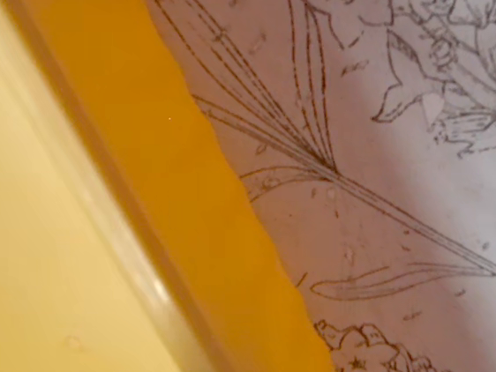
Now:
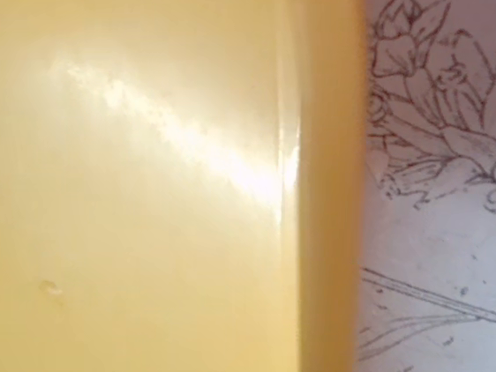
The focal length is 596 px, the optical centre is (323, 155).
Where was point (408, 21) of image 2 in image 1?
out of view
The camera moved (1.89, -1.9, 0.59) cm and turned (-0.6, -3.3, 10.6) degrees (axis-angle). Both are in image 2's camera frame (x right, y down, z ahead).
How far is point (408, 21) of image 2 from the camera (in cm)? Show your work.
Match in image 1: out of view, so can't triangulate
Depth ≈ 11.8 cm
